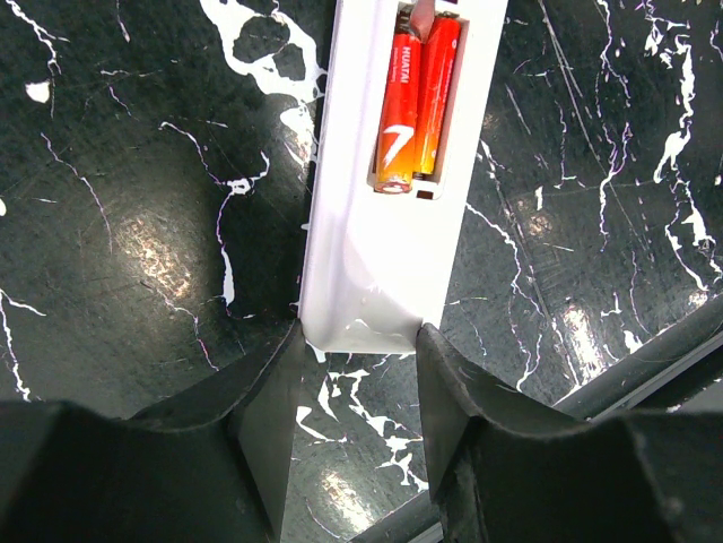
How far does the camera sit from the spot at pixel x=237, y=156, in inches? 5
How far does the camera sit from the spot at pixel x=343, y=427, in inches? 7
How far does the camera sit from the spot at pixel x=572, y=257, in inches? 7
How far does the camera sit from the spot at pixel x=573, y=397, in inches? 8
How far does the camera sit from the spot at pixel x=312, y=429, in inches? 3
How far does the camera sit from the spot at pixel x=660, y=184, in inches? 7
